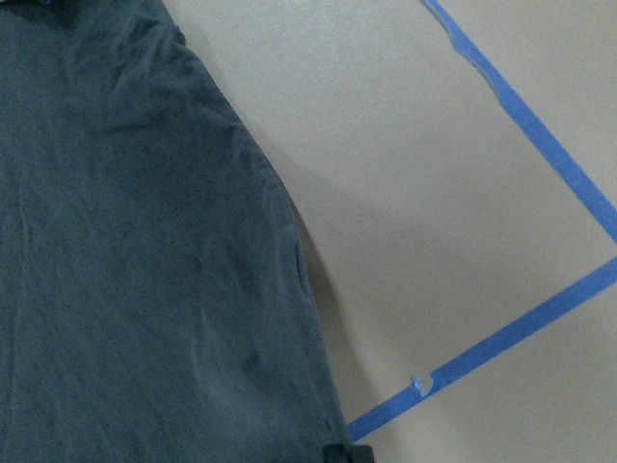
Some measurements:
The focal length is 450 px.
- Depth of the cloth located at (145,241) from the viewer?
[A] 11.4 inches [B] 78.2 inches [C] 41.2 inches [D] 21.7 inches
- [A] 11.4 inches
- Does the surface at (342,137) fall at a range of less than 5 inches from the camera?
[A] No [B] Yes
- [A] No
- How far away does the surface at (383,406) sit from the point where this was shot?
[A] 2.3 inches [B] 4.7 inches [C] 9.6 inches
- [C] 9.6 inches
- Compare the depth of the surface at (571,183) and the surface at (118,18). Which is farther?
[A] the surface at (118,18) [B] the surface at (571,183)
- [A] the surface at (118,18)
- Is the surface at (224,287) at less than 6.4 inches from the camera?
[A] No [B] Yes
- [A] No
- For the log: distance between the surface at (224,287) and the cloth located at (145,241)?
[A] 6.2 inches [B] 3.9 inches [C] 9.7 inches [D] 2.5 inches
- [D] 2.5 inches
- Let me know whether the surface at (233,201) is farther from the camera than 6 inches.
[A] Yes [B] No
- [A] Yes
